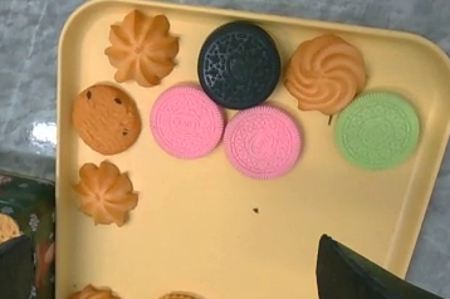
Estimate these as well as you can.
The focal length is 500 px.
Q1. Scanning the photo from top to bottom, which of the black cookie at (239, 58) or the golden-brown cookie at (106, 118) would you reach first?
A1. The black cookie

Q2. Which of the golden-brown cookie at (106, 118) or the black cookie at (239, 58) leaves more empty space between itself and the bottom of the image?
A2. The black cookie

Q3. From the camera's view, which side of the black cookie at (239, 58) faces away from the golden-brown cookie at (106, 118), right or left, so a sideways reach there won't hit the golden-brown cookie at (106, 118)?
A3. Right

